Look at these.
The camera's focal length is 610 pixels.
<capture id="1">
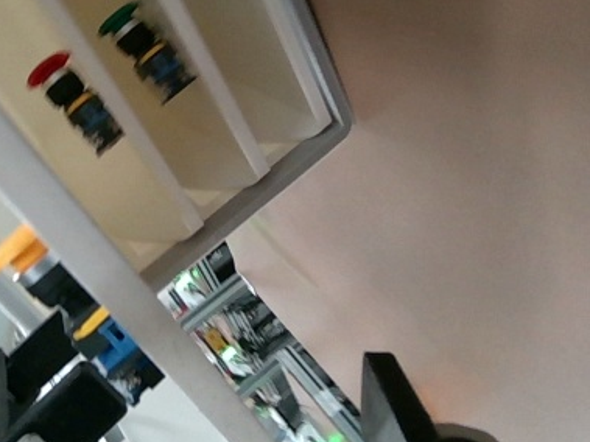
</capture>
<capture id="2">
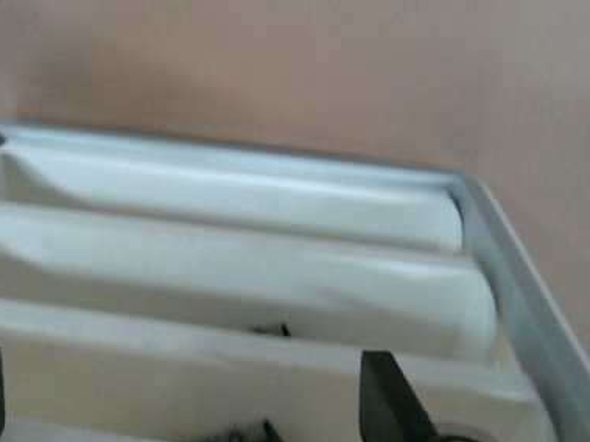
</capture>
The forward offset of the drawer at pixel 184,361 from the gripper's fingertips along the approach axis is 5 cm.
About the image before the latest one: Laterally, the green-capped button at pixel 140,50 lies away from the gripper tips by 5 cm left.
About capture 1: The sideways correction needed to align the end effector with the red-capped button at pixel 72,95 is 10 cm left.
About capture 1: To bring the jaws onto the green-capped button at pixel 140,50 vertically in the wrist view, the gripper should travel 12 cm up.
